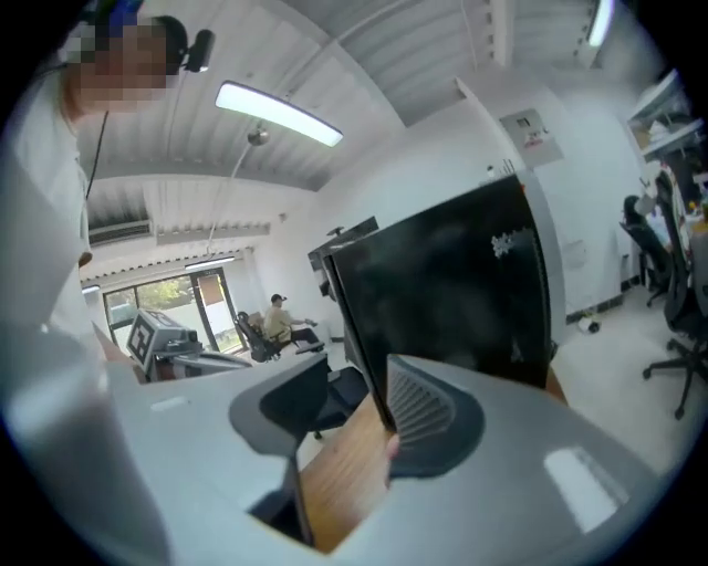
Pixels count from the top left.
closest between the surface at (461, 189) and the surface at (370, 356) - The surface at (370, 356)
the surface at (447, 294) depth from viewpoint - 0.22 m
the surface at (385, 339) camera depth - 0.30 m
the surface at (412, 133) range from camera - 1.59 m
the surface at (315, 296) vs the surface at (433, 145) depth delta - 1.59 m
